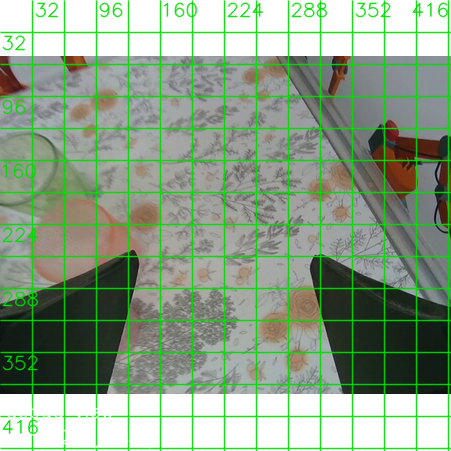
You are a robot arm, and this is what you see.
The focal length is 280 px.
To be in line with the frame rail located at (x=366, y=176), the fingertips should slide 18 cm to the right.
